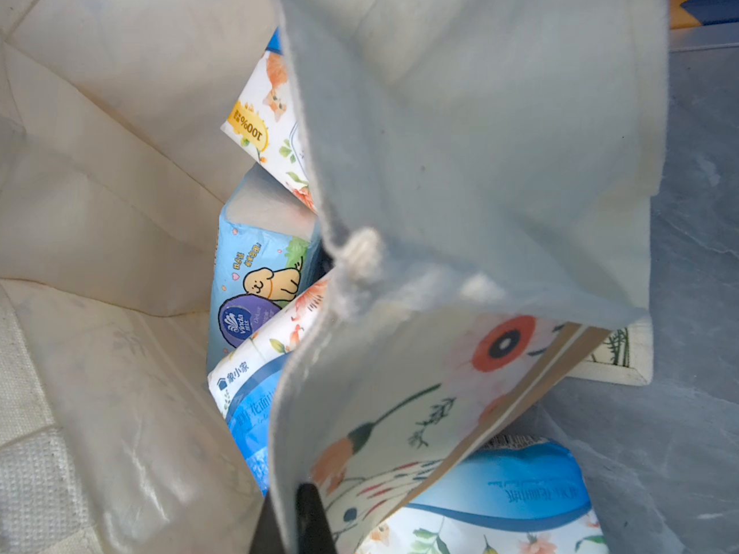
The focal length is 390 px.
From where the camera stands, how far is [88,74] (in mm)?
193

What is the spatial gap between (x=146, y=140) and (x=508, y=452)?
28.4 centimetres

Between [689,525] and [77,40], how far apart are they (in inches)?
16.76

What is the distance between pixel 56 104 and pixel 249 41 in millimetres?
112

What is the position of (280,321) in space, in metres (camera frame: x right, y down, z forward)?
(-0.044, 0.020, 0.182)

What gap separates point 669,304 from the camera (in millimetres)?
303

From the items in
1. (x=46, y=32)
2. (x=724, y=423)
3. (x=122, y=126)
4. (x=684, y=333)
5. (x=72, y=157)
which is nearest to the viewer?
(x=46, y=32)

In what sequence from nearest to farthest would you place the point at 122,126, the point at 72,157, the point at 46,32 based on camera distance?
the point at 46,32 < the point at 72,157 < the point at 122,126

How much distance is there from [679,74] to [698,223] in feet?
0.390

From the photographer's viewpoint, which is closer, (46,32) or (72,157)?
(46,32)

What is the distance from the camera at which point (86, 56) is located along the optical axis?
0.186m

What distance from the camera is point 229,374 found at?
18.5 centimetres

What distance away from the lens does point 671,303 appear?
11.95 inches

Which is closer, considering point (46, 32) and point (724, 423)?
point (46, 32)

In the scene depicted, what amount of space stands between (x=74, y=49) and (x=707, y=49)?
0.448 m

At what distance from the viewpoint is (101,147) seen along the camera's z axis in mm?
209

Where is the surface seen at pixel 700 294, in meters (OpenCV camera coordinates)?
(0.211, 0.012, 0.301)

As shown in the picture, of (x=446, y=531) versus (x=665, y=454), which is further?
(x=665, y=454)

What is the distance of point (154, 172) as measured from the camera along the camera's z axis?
0.812 ft

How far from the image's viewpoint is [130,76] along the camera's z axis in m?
0.205

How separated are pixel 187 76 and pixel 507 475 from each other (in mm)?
274

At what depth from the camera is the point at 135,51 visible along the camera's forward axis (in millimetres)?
196

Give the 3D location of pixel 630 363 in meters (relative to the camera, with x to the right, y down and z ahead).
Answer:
(0.168, 0.055, 0.294)
